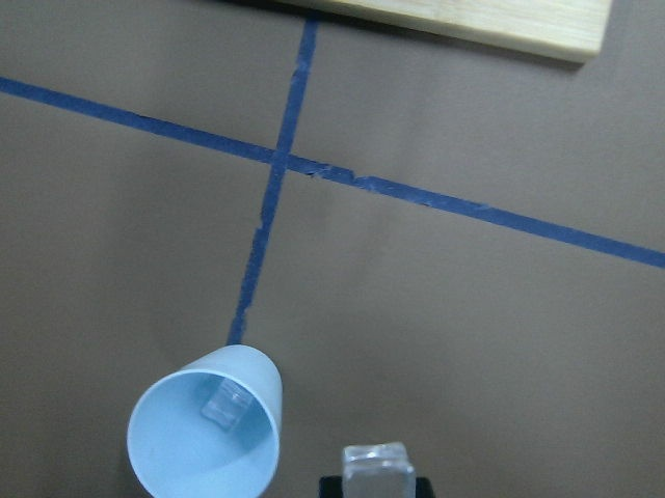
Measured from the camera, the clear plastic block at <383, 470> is 147 millimetres away.
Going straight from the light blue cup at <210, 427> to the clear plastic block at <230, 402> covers 20 millimetres.
